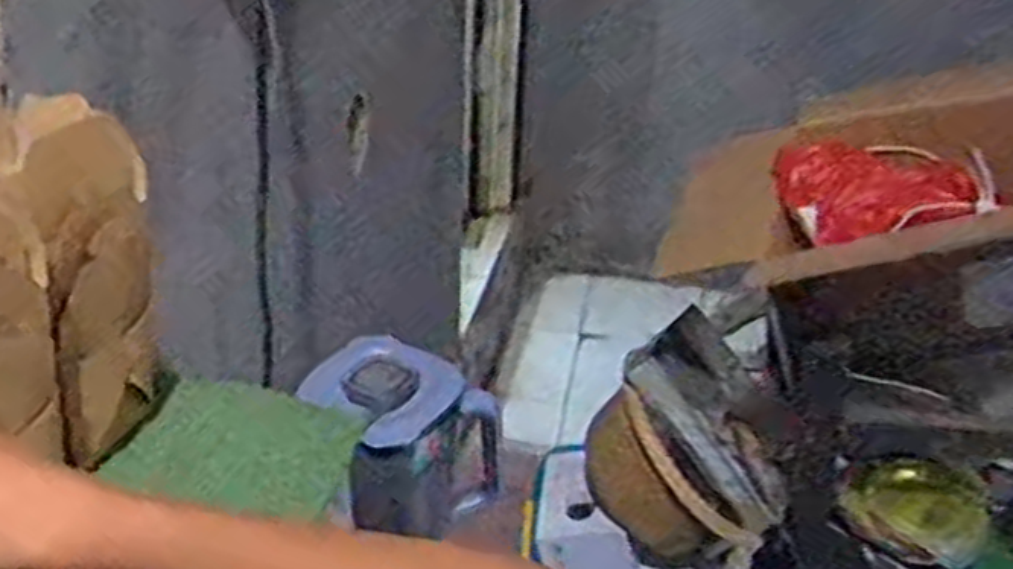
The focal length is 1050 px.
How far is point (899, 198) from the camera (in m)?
1.117
